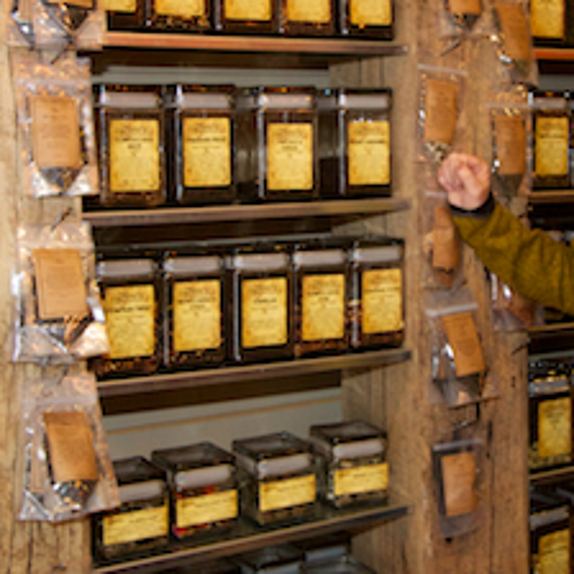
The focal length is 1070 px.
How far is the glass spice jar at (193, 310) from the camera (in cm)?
224.8
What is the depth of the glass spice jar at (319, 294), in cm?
239.3
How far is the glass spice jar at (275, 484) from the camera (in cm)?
241.8
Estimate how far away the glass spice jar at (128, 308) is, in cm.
217.2
